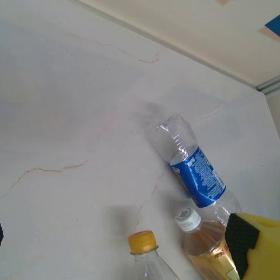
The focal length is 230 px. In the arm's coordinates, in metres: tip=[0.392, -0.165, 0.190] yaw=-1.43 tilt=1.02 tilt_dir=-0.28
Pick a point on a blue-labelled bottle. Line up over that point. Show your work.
Blue-labelled bottle: pixel (195, 175)
Where the gripper would land: (17, 239)
Error right in the picture ≈ 0.220 m
Error up in the picture ≈ 0.084 m
Picture right, in the arm's axes = (cos(yaw), sin(yaw)) = (cos(-1.43), sin(-1.43)) = (0.140, -0.990)
Picture up, in the arm's axes = (-sin(yaw), cos(yaw)) = (0.990, 0.140)
Move = error right × picture right + error up × picture up = 0.220 × (0.140, -0.990) + 0.084 × (0.990, 0.140) = (0.114, -0.206) m
Goal = tip + move = (0.392, -0.165) + (0.114, -0.206) = (0.506, -0.371) m
Distance to move = √(0.114² + (-0.206)²) = 0.235 m
Lined up to begin with (within 0.02 m)? 0.235 ≥ 0.02, so no
